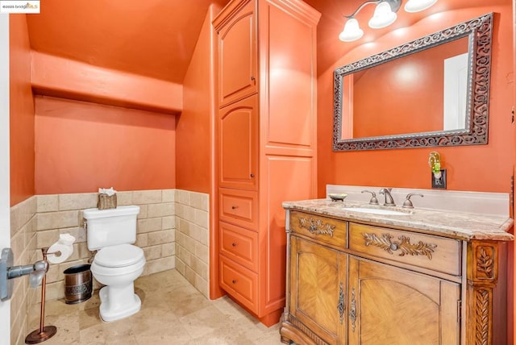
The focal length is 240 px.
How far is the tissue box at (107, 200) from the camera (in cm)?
235.4
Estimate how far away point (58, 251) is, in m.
1.57
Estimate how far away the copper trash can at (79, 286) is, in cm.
220.5
